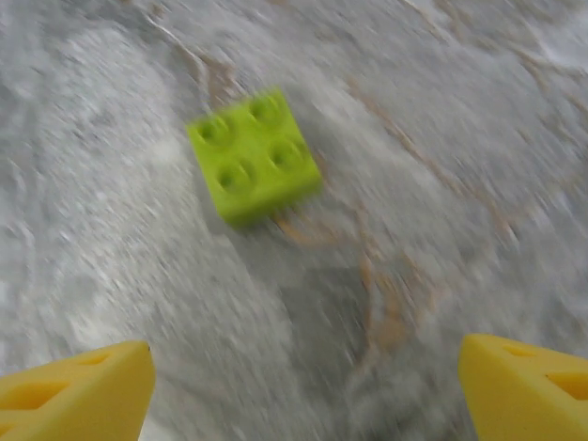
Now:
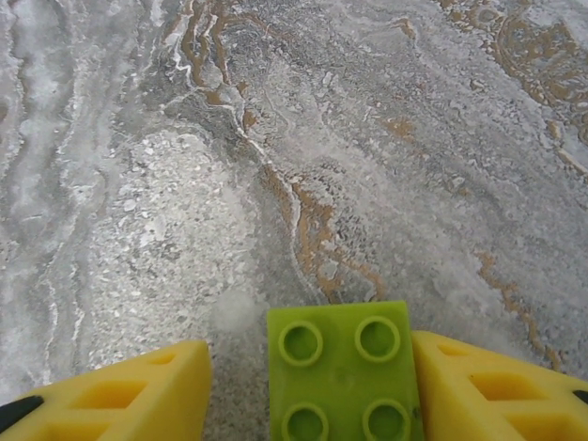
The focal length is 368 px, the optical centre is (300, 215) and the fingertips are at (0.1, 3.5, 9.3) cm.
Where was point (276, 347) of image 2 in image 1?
[199, 141]
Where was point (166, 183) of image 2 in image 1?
[95, 69]
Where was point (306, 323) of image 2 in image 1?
[215, 122]
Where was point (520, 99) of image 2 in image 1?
out of view
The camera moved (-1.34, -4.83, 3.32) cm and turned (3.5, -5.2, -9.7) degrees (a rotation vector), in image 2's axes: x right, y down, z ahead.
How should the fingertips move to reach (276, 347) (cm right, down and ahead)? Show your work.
Same point in image 1: (199, 141)
Lens distortion: small
Without the rotation = (199, 141) rotated by (-3.5, 5.2, 9.7) degrees = (246, 153)
Parallax in y = 153 - 347 = -194 px
Pixels from centre = 153 - 215 = -62 px
Depth = (focal length × move down - pixels from centre × move ahead) / parallax = (368 × (-4.83) - (-62) × 3.32) / (-194) = (-1777.44 - (-205.84)) / (-194) = -1571.6 / (-194) = 8.1 cm
Right of the camera = (x - centre x) × depth / focal length = (276 - 300) × 8.1 / 368 = -0.5 cm
Down from the camera = (y - centre y) × depth / focal length = (347 - 215) × 8.1 / 368 = 2.9 cm
Offset = (right, down, depth) - fingertips = (-0.5, 2.9, 8.1) - (0.1, 3.5, 9.3) = (-0.6, -0.6, -1.2) cm
Would closing now pinch that exact spot? maybe
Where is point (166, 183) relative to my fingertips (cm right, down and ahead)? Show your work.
Same point in image 1: (95, 69)
Lens distortion: small
Without the rotation = (95, 69) rotated by (-3.5, 5.2, 9.7) degrees = (164, 72)
Parallax in y = 72 - 183 = -111 px
Pixels from centre = 72 - 215 = -143 px
Depth = (focal length × move down - pixels from centre × move ahead) / parallax = (368 × (-4.83) - (-143) × 3.32) / (-111) = (-1777.44 - (-474.76)) / (-111) = -1302.68 / (-111) = 11.7 cm
Right of the camera = (x - centre x) × depth / focal length = (166 - 300) × 11.7 / 368 = -4.3 cm
Down from the camera = (y - centre y) × depth / focal length = (183 - 215) × 11.7 / 368 = -1.0 cm
Offset = (right, down, depth) - fingertips = (-4.3, -1.0, 11.7) - (0.1, 3.5, 9.3) = (-4.4, -4.5, 2.4) cm
Would closing now pinch that exact spot? no
